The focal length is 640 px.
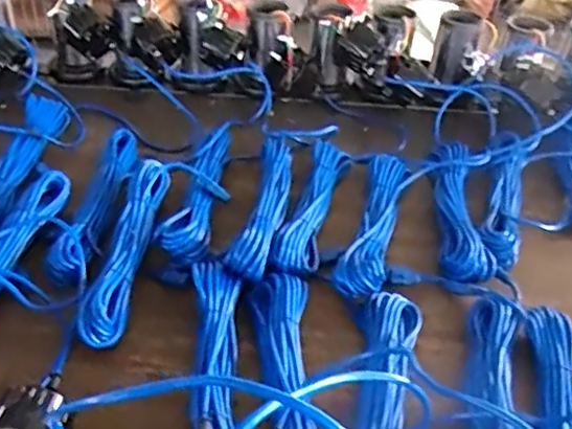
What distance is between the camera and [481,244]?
0.98 meters

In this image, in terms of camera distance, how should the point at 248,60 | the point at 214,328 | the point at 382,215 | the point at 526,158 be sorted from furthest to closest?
the point at 248,60, the point at 526,158, the point at 382,215, the point at 214,328

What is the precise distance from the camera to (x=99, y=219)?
1037 mm

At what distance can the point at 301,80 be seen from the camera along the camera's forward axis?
1.32m

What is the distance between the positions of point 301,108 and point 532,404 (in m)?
0.81

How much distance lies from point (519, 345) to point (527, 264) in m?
0.23

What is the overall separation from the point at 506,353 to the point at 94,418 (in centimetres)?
52.5

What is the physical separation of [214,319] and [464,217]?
0.47m

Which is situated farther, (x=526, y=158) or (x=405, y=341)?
(x=526, y=158)

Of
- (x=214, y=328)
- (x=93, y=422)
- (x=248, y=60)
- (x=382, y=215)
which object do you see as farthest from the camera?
(x=248, y=60)

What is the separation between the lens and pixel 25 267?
949 millimetres

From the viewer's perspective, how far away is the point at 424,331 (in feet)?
2.99

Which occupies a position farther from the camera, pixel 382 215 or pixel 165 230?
pixel 382 215

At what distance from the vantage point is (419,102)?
1.37m

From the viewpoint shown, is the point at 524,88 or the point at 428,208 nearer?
the point at 428,208

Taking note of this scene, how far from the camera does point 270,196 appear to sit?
1.04 metres

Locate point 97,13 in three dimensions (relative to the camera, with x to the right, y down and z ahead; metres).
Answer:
(-0.389, -0.416, 1.316)

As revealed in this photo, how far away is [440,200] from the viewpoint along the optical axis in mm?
1116

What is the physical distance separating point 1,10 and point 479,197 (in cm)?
104.6

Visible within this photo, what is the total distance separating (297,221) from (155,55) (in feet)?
1.74

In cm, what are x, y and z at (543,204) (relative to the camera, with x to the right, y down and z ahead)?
(47.7, -1.8, 120.8)

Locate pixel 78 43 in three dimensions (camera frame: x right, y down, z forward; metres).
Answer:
(-0.434, -0.359, 1.336)

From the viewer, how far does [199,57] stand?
136.1cm
